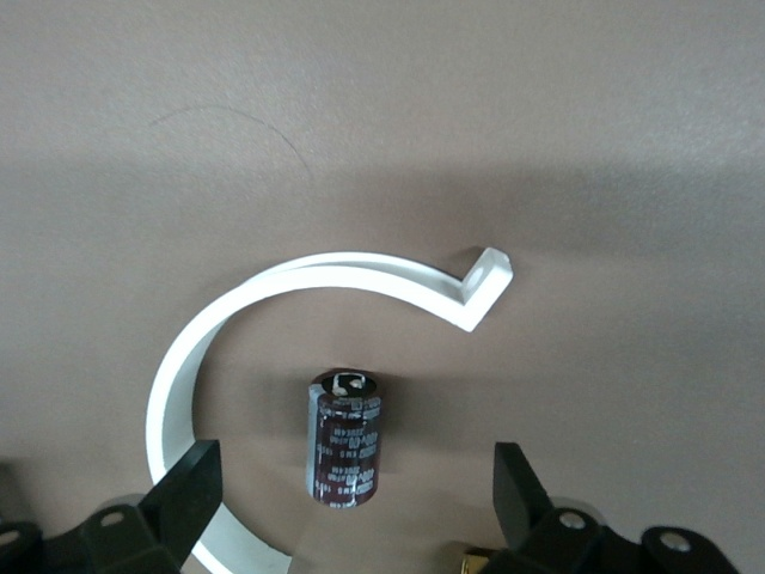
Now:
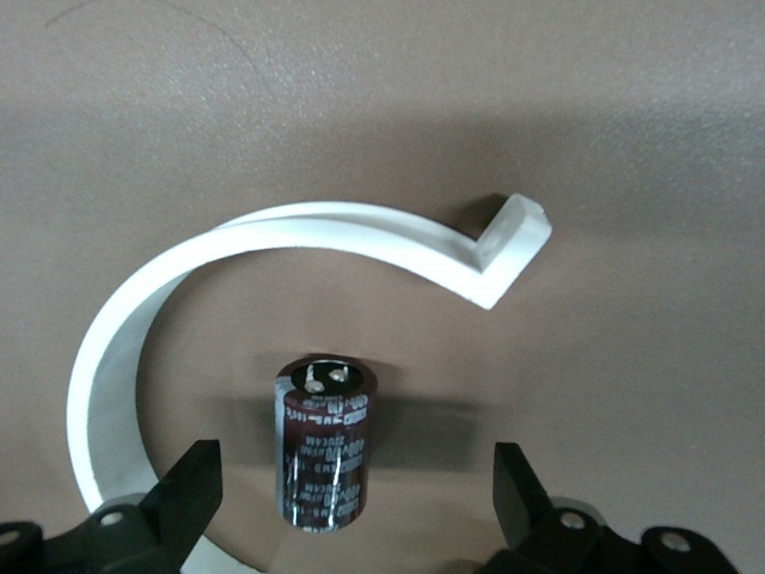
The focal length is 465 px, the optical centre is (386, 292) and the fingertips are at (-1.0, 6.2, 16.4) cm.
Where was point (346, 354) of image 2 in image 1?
[362, 368]
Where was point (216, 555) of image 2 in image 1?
[247, 537]
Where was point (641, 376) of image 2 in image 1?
[591, 385]
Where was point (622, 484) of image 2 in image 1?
[581, 473]
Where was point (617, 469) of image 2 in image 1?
[577, 460]
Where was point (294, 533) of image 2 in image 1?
[321, 509]
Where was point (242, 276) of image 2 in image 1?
[283, 308]
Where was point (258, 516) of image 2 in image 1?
[291, 494]
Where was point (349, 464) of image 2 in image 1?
[366, 451]
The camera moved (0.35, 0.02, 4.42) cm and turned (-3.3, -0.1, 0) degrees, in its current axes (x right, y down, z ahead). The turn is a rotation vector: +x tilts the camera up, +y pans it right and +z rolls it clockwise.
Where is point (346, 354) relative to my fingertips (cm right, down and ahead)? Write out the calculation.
Match in image 1: (362, 368)
Lens distortion: small
Corrected for the turn = (362, 368) rotated by (3.3, 0.1, 0) degrees = (363, 341)
Shift in x = 363 − 346 = 17 px
Pixels from centre = 363 − 386 = -23 px
Depth = (focal length × move right − pixels from centre × move ahead) ÷ shift = (465 × 0.35 − (-23) × 4.42) ÷ 17 = (162.75 − (-101.66)) ÷ 17 = 264.41 ÷ 17 = 15.6 cm
Right of the camera = (x − centre x) × depth ÷ focal length = (346 − 386) × 15.6 ÷ 465 = -1.3 cm
Down from the camera = (y − centre y) × depth ÷ focal length = (354 − 292) × 15.6 ÷ 465 = 2.1 cm
Offset = (right, down, depth) − fingertips = (-1.3, 2.1, 15.6) − (-1.0, 6.2, 16.4) = (-0.3, -4.1, -0.8) cm
Would closing now pinch that exact spot? no
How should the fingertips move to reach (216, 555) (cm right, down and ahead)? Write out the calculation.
Match in image 1: (247, 537)
Lens distortion: small
Corrected for the turn = (247, 537) rotated by (3.3, 0.1, 0) degrees = (252, 504)
Shift in y = 504 − 555 = -51 px
Pixels from centre = 504 − 292 = 212 px
Depth = (focal length × move down − pixels from centre × move ahead) ÷ shift = (465 × 0.02 − 212 × 4.42) ÷ (-51) = (9.3 − 937.04) ÷ (-51) = -927.74 ÷ (-51) = 18.2 cm
Right of the camera = (x − centre x) × depth ÷ focal length = (216 − 386) × 18.2 ÷ 465 = -6.7 cm
Down from the camera = (y − centre y) × depth ÷ focal length = (555 − 292) × 18.2 ÷ 465 = 10.3 cm
Offset = (right, down, depth) − fingertips = (-6.7, 10.3, 18.2) − (-1.0, 6.2, 16.4) = (-5.7, 4.1, 1.8) cm
Would closing now pinch that exact spot? no
